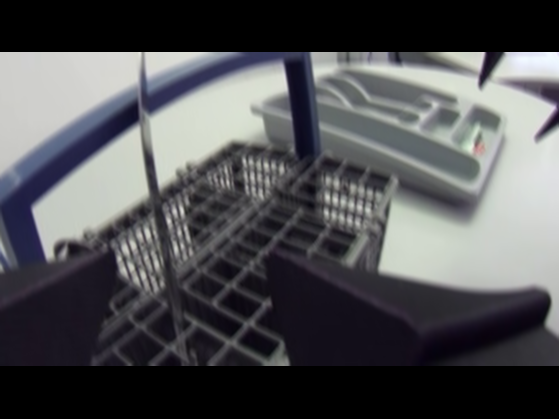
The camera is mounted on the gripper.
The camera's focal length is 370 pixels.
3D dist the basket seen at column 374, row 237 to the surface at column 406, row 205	9.3 in.
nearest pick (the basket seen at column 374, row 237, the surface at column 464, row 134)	The basket seen at column 374, row 237.
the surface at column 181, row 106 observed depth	29.6 in.
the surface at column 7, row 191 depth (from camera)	3.6 in.
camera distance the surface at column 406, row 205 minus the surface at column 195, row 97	-14.5 in.
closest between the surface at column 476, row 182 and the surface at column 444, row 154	The surface at column 476, row 182.
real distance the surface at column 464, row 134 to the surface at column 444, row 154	4.3 in.
